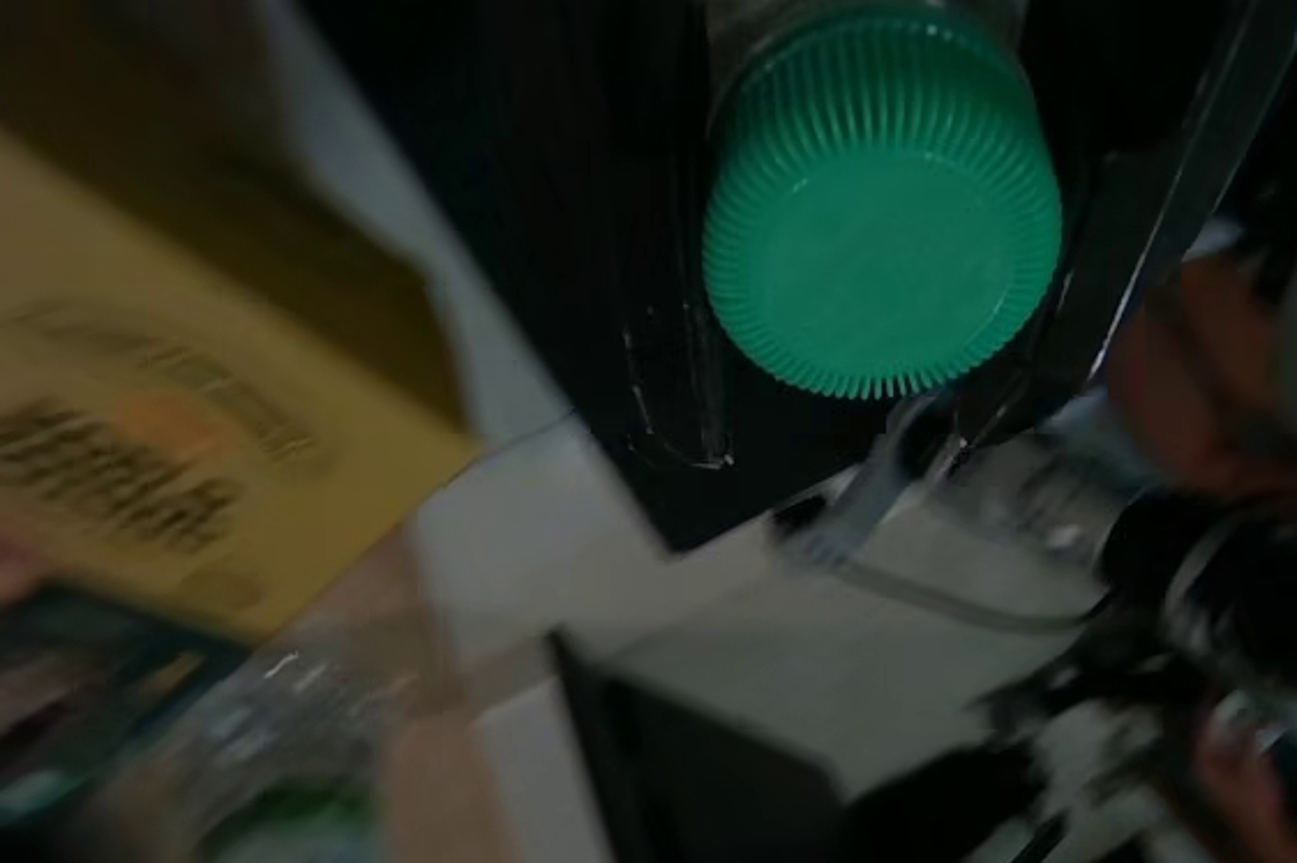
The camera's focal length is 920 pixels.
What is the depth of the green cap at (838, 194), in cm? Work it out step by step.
True size ≈ 2.6 cm
Edge pixels: (709, 194), (1058, 194)
Size in pixels = 1058 − 709 = 349 px
Distance from the camera = focal length × true size / size in pixels = 920 × 2.6 / 349 = 6.9 cm
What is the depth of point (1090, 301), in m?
0.077
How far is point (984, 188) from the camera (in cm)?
6.4
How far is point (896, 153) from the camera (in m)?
0.062
